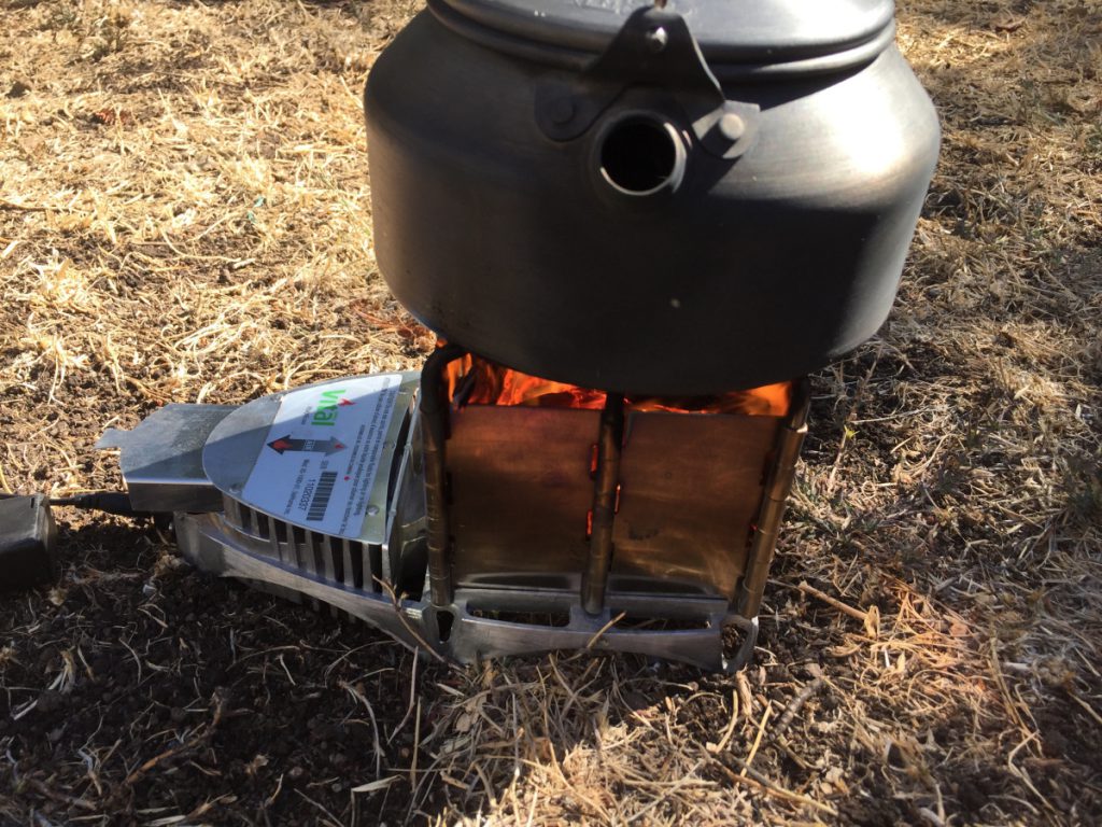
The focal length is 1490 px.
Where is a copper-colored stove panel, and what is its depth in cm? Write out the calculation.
Position in the image: (689, 500)
Endpoints: (653, 582), (722, 416)
Apparent size = sqrt((722 - 653)**2 + (582 - 416)**2) = 180 px
True size ~ 6.2 cm
Distance = focal length * true size / apparent size = 1490 * 6.2 / 180 = 51.3 cm
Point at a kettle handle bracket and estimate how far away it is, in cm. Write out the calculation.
Position in the image: (650, 65)
Endpoints: (542, 81), (759, 107)
Apparent size = sqrt((759 - 542)**2 + (107 - 81)**2) = 219 px
True size ~ 6.1 cm
Distance = focal length * true size / apparent size = 1490 * 6.1 / 219 = 41.5 cm
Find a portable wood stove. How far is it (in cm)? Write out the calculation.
Position in the image: (484, 506)
Endpoints: (126, 478), (776, 534)
Apparent size = sqrt((776 - 126)**2 + (534 - 478)**2) = 652 px
True size ~ 24.0 cm
Distance = focal length * true size / apparent size = 1490 * 24.0 / 652 = 54.8 cm
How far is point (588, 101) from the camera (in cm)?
42.4
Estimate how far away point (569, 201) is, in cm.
42.7
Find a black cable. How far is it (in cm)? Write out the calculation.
Position in the image: (102, 503)
Endpoints: (51, 500), (152, 513)
Apparent size = sqrt((152 - 51)**2 + (513 - 500)**2) = 102 px
True size ~ 4.1 cm
Distance = focal length * true size / apparent size = 1490 * 4.1 / 102 = 59.9 cm
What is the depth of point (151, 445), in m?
0.581
